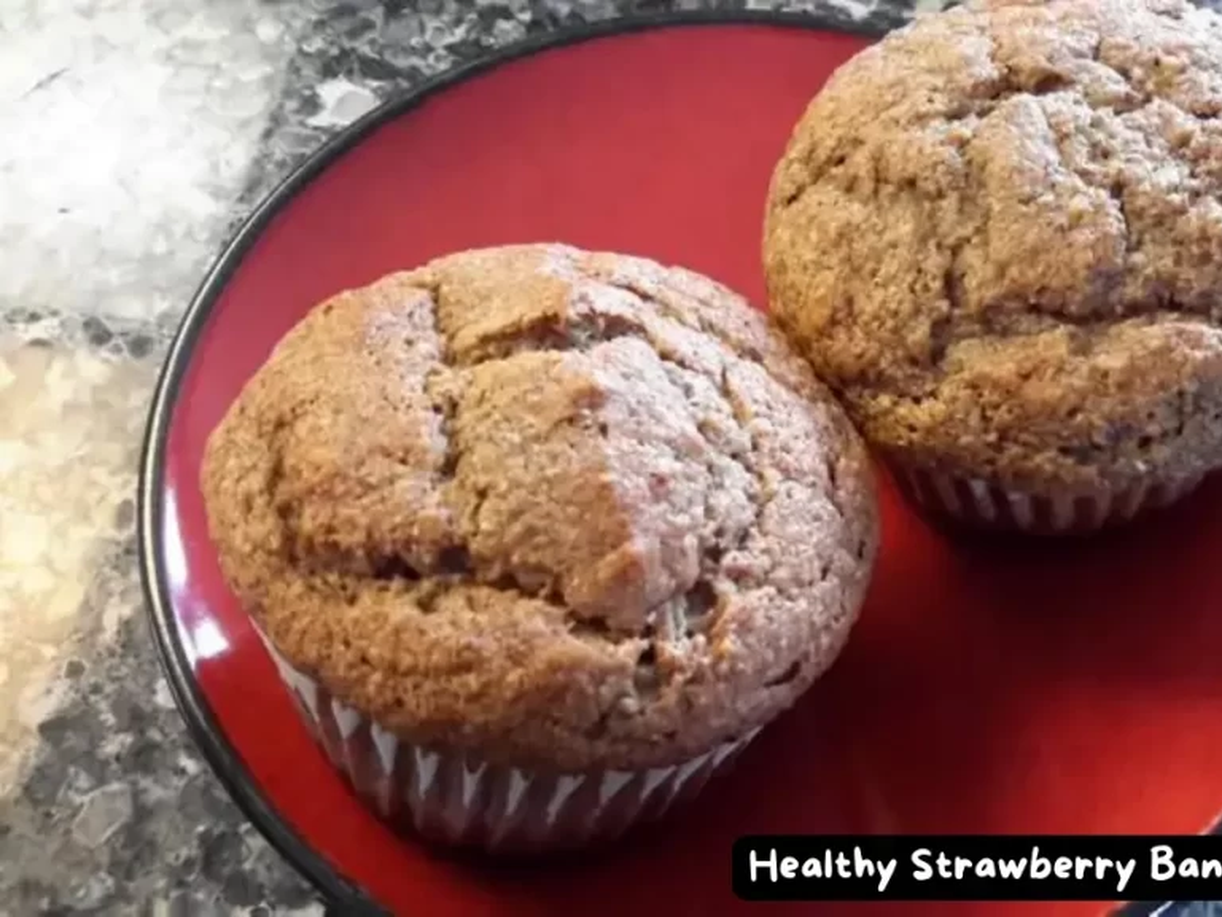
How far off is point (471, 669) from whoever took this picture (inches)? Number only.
12
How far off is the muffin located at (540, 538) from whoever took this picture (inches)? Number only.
12
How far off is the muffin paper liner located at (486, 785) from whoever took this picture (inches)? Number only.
12
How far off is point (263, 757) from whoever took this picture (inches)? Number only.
13
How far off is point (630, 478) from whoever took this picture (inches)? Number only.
12
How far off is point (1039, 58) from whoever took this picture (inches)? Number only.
14
